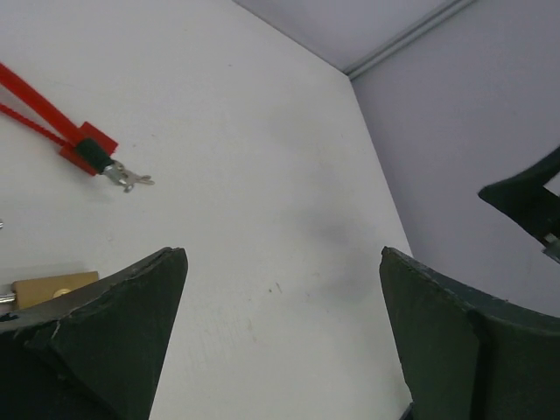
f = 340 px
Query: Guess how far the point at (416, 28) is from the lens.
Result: 0.802 meters
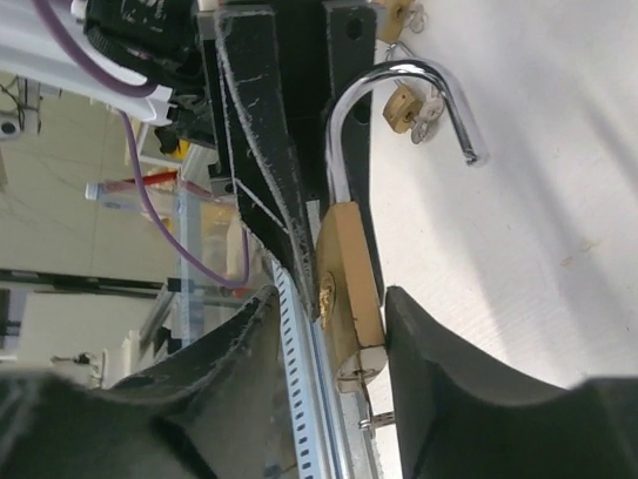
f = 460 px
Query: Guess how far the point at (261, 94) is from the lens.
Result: 0.175 meters
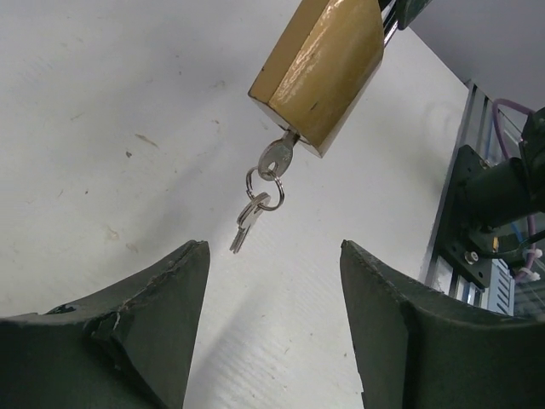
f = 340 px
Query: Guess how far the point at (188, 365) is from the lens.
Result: 0.113 meters
